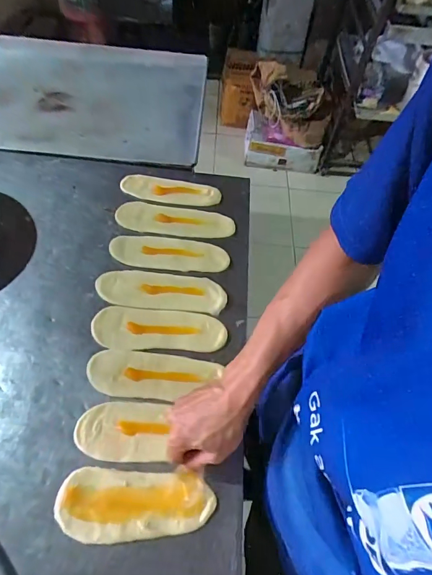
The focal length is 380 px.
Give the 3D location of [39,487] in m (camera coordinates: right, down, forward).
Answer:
(-0.212, 0.241, 0.452)

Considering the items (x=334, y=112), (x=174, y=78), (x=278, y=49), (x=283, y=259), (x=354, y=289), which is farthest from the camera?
(x=278, y=49)

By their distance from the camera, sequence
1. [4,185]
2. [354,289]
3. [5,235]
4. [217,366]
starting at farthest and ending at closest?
[4,185] → [5,235] → [217,366] → [354,289]

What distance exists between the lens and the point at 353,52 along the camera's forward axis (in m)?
1.857

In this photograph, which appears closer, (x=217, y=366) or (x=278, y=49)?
(x=217, y=366)

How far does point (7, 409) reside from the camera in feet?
1.633

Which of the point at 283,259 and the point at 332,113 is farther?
the point at 332,113

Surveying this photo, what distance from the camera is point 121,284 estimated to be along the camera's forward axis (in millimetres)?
604

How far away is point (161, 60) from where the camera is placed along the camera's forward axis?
40.57 inches

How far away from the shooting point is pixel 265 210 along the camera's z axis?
1.919m

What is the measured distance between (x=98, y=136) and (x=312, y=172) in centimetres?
154.0

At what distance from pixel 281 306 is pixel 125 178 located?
46.0 centimetres

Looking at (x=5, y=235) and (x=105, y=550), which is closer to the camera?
(x=105, y=550)

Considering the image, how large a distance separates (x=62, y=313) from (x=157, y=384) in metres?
0.189

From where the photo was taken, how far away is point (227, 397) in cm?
40.9

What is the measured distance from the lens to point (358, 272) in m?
0.387

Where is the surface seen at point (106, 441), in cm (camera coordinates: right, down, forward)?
(-14.0, 19.6, 47.9)

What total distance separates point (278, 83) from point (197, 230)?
1.572 meters

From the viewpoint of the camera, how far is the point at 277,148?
200.0cm

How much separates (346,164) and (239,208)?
166.0cm

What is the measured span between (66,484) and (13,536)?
72 mm

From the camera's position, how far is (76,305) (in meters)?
0.589

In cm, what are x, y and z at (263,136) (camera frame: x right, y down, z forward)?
(25.9, -81.3, 203.1)
